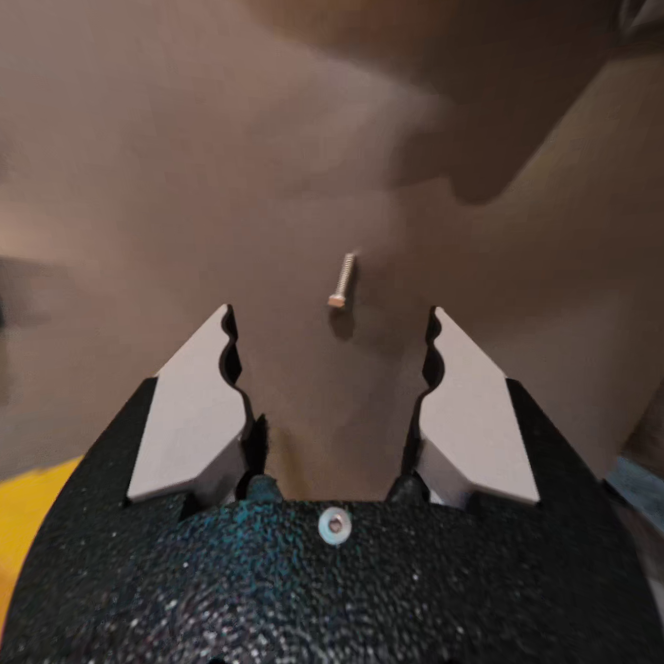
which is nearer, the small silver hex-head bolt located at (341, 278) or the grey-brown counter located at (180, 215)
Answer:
The small silver hex-head bolt.
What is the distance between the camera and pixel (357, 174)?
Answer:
Around 18.7 centimetres.
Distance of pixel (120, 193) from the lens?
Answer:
Around 22.8 centimetres.
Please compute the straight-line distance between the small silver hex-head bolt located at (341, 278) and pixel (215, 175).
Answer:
Around 12.6 centimetres.
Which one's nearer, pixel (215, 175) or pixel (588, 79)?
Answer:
Pixel (588, 79).
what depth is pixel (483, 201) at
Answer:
Around 17.3 centimetres.
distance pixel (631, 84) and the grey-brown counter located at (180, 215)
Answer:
Around 29.3 centimetres.
